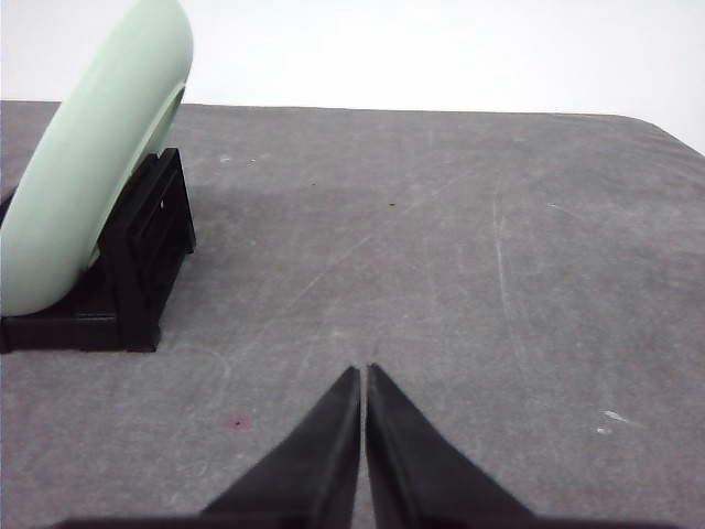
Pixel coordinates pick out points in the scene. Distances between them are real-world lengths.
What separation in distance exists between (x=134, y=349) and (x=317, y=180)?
0.258 meters

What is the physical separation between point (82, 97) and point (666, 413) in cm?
31.5

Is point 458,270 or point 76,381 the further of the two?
point 458,270

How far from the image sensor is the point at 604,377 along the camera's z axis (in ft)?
0.932

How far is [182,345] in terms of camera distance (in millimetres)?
295

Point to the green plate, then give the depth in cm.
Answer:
(94, 166), 20.9 cm

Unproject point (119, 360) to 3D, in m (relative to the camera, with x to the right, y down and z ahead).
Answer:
(-0.137, 0.055, 0.282)

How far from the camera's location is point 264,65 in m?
0.655

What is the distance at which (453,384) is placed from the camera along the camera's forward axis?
27.6 centimetres

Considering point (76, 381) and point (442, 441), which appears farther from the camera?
point (76, 381)

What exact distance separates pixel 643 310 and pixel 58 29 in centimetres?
72.1

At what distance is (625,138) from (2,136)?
737mm

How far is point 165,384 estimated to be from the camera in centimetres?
26.9

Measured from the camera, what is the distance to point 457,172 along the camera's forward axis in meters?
0.520

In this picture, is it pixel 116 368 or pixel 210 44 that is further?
pixel 210 44

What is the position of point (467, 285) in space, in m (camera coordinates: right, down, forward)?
(0.075, 0.016, 0.354)

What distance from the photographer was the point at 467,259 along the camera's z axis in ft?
1.252

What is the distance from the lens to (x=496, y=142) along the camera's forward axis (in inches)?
23.56
